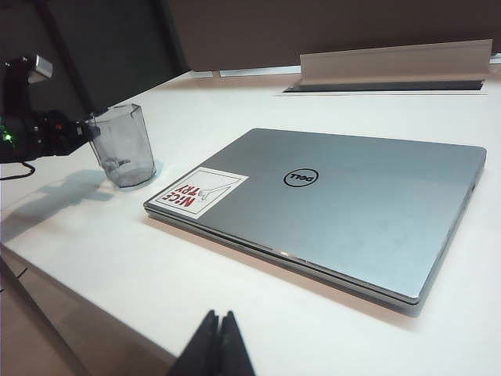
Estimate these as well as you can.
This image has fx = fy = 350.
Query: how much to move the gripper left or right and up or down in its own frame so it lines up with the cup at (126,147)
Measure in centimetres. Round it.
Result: 18 centimetres left, 13 centimetres down
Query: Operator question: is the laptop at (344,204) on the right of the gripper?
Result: yep
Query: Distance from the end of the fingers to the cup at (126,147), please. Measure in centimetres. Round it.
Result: 44 centimetres
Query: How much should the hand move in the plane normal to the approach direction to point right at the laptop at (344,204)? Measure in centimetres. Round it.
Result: 9 centimetres right, 11 centimetres down
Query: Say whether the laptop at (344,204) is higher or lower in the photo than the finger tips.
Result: higher
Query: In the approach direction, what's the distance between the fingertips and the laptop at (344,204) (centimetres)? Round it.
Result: 23 centimetres
